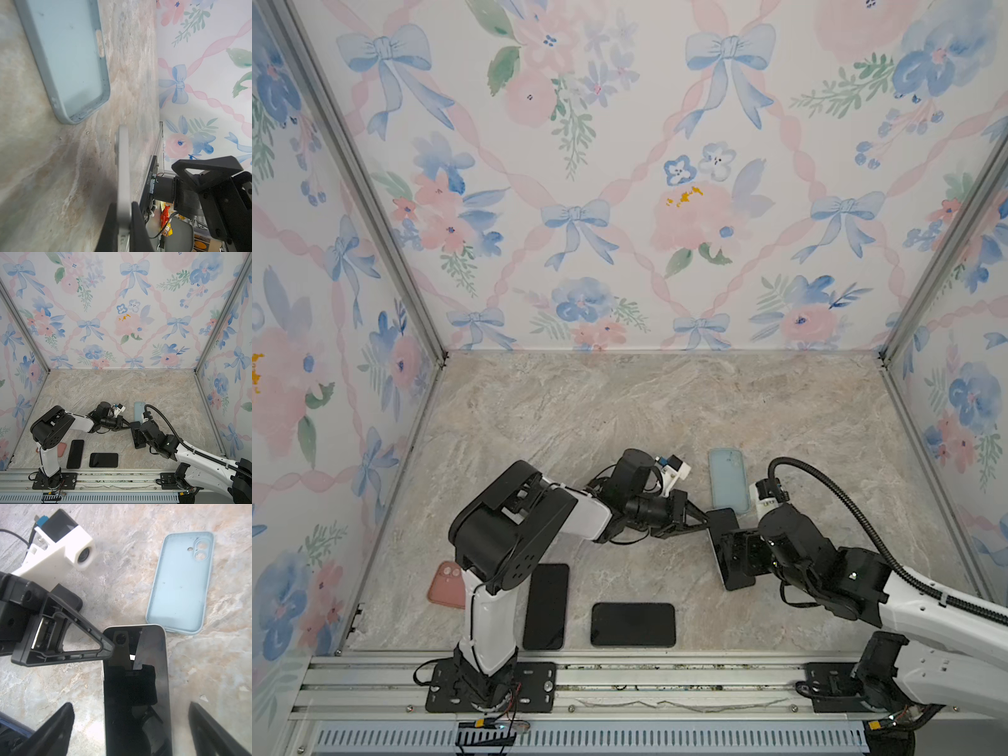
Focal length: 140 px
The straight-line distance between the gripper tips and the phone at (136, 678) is seven centimetres.
